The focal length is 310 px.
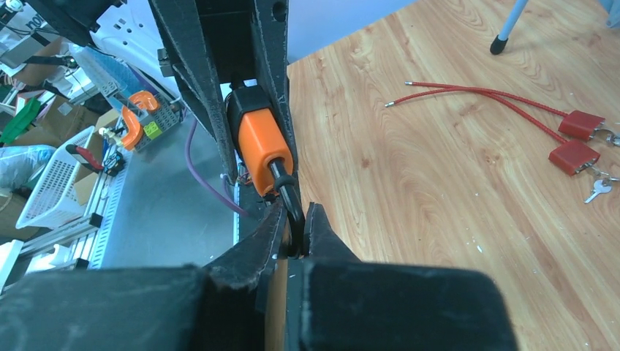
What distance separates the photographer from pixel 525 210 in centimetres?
35.7

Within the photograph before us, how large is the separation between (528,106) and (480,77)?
8.7 cm

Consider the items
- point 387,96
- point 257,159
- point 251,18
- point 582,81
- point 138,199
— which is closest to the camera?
point 257,159

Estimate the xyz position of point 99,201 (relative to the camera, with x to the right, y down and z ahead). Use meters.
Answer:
(-0.519, 0.070, 0.780)

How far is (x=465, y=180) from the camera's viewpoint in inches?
15.97

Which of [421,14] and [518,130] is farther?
[421,14]

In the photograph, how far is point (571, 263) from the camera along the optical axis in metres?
0.314

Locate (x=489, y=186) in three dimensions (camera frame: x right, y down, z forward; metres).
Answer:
(0.228, 0.015, 0.389)

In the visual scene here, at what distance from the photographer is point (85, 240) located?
719mm

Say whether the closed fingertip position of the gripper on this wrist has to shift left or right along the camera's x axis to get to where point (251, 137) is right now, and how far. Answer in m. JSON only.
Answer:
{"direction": "left", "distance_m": 0.020}

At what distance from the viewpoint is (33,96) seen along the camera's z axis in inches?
105.04

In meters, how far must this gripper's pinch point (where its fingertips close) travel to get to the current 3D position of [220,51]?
0.107

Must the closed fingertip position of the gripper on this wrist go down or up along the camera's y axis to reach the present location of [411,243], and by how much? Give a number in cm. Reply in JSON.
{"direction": "down", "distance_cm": 7.0}

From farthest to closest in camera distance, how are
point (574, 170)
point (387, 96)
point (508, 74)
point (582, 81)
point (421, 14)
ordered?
point (421, 14)
point (387, 96)
point (508, 74)
point (582, 81)
point (574, 170)

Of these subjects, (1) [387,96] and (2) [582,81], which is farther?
(1) [387,96]

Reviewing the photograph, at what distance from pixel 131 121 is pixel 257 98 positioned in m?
0.753

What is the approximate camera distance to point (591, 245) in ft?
1.033

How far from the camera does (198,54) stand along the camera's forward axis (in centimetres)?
14.7

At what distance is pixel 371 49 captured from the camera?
62.7 cm

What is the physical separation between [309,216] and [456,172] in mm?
356

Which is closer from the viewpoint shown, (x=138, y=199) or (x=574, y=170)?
(x=574, y=170)

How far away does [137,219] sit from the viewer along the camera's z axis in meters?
0.669

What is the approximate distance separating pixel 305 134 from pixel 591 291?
17.21 inches

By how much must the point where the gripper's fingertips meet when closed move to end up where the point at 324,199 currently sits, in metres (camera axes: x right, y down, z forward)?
(0.033, 0.023, 0.338)

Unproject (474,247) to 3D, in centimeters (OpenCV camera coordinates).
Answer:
(19.4, 8.5, 36.1)

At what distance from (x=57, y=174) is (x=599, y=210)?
1.499m

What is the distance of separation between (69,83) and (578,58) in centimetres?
156.5
